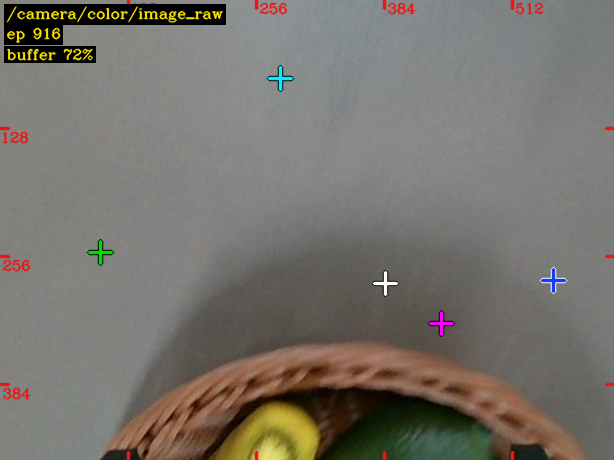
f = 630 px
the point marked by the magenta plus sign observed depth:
12.1 in.
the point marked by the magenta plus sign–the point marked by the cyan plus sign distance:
5.6 in.
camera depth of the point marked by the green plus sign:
12.3 in.
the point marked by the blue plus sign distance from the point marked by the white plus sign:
3.3 in.
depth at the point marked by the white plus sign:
12.0 in.
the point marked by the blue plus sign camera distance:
11.8 in.
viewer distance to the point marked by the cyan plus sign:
11.7 in.
